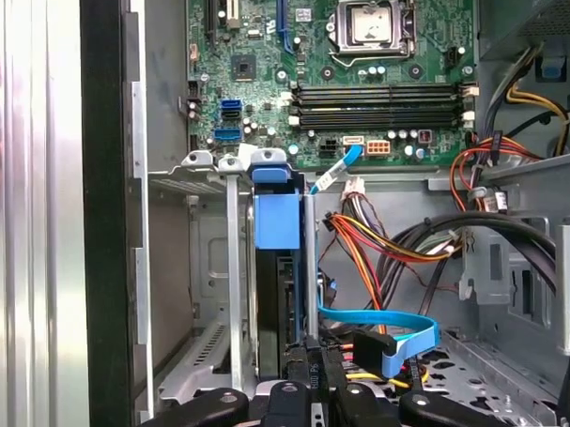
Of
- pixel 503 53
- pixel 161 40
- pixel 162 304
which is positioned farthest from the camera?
pixel 503 53

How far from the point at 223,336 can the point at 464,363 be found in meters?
0.180

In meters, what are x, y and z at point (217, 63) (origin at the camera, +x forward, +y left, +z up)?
(0.329, 0.060, 0.132)

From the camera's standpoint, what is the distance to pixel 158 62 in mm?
266

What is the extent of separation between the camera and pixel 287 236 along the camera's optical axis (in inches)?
7.15

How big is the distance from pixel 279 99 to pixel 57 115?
212 millimetres

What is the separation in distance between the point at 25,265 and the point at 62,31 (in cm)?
22.4

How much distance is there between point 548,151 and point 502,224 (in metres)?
0.144

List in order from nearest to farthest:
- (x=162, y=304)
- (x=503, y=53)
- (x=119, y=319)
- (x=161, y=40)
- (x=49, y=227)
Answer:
(x=119, y=319), (x=162, y=304), (x=161, y=40), (x=503, y=53), (x=49, y=227)

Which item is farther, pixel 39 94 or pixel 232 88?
pixel 39 94

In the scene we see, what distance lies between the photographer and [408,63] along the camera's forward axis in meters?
0.324

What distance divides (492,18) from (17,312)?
50.3cm

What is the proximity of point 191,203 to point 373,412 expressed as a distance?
0.893ft

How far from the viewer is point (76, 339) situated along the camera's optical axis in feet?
1.134

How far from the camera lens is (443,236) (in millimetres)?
311

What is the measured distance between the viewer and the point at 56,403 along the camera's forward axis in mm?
345

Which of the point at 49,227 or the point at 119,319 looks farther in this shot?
the point at 49,227

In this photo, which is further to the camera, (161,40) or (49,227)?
(49,227)

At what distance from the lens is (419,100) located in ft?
1.042

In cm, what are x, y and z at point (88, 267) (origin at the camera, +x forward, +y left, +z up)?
(16.6, 8.9, -2.5)

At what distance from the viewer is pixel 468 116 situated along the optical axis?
30.1 cm

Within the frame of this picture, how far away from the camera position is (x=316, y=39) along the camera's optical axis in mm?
327

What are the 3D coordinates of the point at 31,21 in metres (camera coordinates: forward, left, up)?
(0.351, 0.240, 0.183)
